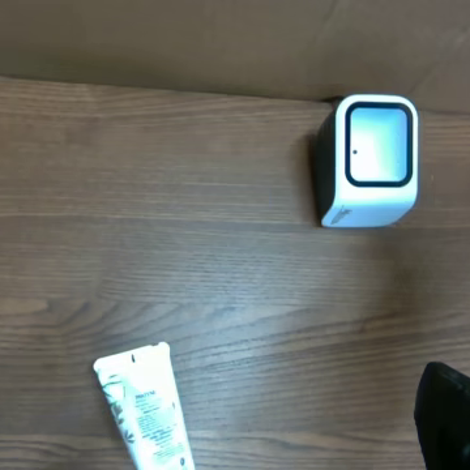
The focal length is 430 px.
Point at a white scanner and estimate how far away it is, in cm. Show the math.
Position in the image: (366, 139)
Opposite edges: (365, 94), (365, 226)
Size in the image = 226 − 94 = 132 px
Physical size ≈ 13.7 cm
Depth = focal length × physical size / size in the image = 430 × 13.7 / 132 = 44.6 cm
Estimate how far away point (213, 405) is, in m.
0.407
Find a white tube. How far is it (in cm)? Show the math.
Position in the image: (135, 372)
Opposite edges: (115, 418), (179, 405)
Size in the image = √((179 − 115)² + (418 − 405)²) = 65 px
Physical size ≈ 5.9 cm
Depth = focal length × physical size / size in the image = 430 × 5.9 / 65 = 39.0 cm
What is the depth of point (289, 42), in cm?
43.9
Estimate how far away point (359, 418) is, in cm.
41.8
